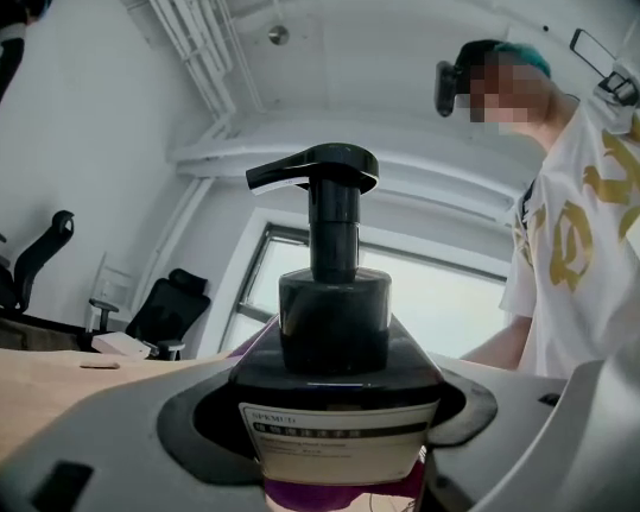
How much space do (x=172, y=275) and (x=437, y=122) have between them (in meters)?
2.989

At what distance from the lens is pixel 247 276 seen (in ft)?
5.405

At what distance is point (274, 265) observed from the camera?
1717 millimetres

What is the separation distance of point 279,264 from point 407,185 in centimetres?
127.7

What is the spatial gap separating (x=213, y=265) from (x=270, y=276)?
20.71 inches

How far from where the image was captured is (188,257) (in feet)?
5.056

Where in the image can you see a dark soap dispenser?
[334,365]

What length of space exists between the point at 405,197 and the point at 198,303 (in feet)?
5.796

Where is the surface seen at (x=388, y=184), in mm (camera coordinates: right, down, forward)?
(457, -484, 1123)

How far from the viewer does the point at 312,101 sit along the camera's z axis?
5.851ft

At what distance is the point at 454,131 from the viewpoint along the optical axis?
1.432m

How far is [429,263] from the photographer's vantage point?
55.16 inches

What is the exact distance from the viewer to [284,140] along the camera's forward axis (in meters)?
1.118

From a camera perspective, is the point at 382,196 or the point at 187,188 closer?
the point at 382,196

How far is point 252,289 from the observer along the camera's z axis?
5.416ft

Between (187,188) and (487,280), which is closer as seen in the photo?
(487,280)

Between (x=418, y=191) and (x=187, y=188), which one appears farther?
(x=187, y=188)

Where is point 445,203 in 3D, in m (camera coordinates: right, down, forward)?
(0.884, -0.381, 1.092)
